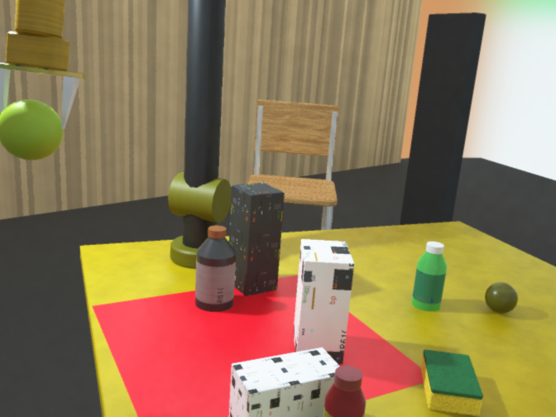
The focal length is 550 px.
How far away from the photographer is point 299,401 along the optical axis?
62.9 cm

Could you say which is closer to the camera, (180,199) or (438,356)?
(438,356)

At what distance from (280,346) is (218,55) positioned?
1.765 ft

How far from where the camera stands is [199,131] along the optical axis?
3.445ft

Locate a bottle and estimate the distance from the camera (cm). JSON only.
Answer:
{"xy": [345, 394], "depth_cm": 58.3}

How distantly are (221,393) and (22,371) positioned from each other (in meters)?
1.438

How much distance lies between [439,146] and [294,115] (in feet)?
2.683

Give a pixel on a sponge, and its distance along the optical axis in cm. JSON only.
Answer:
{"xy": [451, 383], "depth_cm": 71.9}

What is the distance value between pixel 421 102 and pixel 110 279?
175.5 cm

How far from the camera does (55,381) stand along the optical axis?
6.053 feet

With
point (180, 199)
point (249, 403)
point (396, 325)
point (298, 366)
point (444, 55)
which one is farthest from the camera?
point (444, 55)

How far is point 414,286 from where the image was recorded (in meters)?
1.002

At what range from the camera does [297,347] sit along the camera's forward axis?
0.795 metres

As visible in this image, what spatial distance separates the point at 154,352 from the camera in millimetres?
803

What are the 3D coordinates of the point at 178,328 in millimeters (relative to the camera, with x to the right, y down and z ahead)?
(-157, 190, 873)

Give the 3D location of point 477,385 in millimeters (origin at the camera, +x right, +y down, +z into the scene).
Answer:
(263, 233, 717)

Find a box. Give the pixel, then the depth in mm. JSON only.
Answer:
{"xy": [323, 297], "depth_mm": 773}

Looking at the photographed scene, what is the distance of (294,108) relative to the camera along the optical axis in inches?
110.13

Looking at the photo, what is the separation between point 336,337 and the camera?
79.1 cm

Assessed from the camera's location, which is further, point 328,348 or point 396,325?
point 396,325
